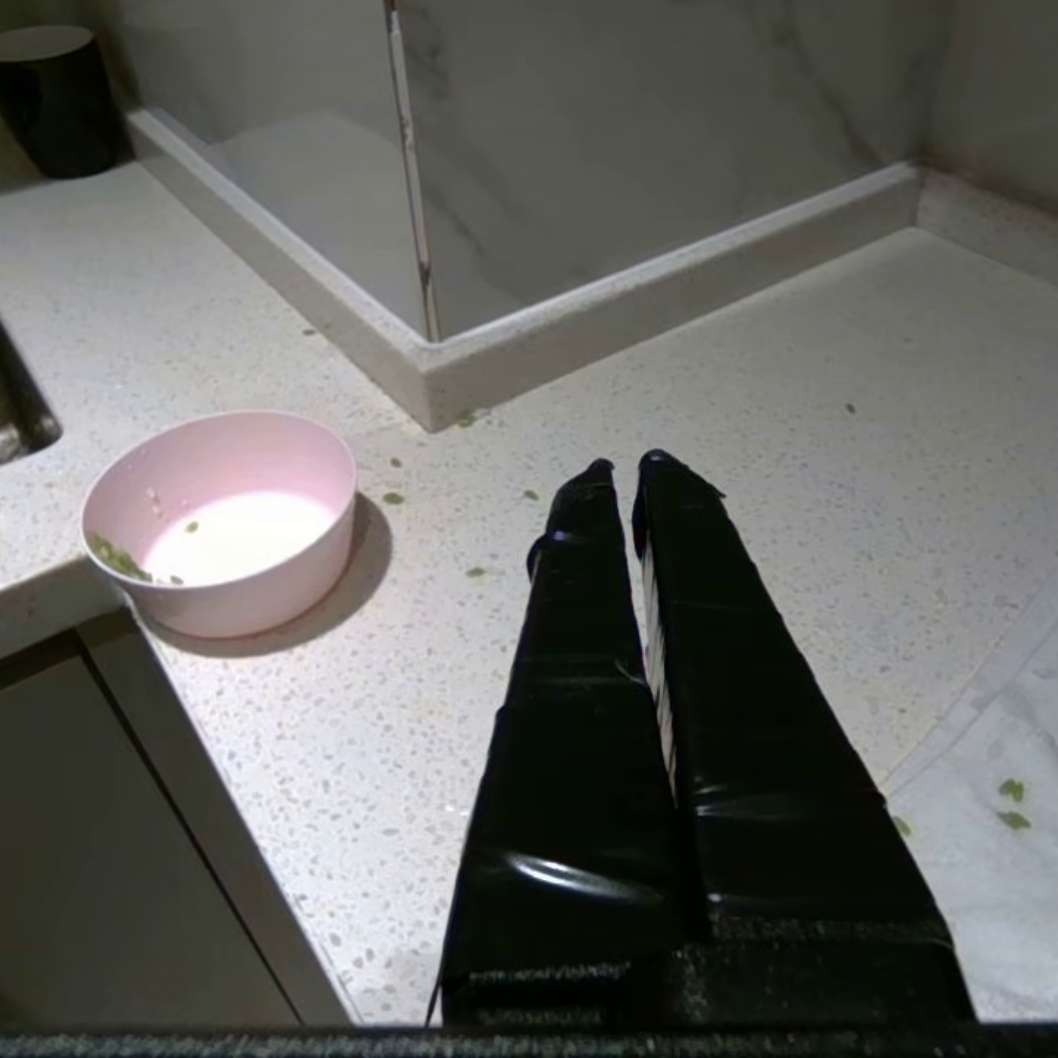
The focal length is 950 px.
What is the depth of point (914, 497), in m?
0.48
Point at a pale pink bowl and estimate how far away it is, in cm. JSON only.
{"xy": [219, 504], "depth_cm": 47.9}
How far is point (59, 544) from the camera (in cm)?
46.5
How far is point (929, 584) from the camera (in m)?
0.43
